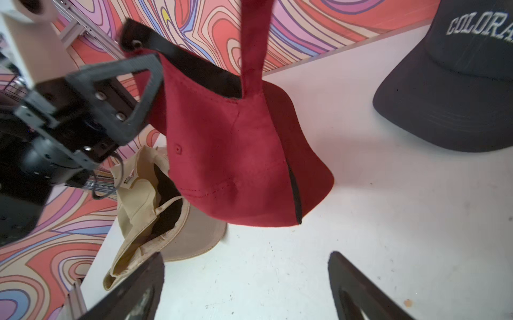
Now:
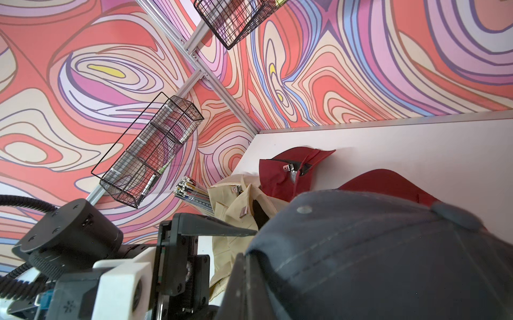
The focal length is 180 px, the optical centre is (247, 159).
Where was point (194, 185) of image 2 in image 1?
hidden
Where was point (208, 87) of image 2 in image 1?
[99, 48]
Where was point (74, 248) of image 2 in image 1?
moved
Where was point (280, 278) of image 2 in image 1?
moved
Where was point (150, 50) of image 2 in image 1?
out of view
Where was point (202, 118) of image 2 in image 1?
hidden
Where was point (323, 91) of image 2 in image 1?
[224, 39]
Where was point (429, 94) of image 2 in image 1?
[311, 31]
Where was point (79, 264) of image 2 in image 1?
moved
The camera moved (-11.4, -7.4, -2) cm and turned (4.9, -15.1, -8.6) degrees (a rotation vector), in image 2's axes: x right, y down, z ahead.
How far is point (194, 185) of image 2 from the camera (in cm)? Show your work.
Same point in image 1: hidden, so can't triangulate
Estimated depth: about 65.0 cm
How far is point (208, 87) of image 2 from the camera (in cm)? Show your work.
Same point in image 1: (99, 48)
Lens distortion: small, but non-square pixels can throw off triangulation
Estimated depth: about 80.5 cm
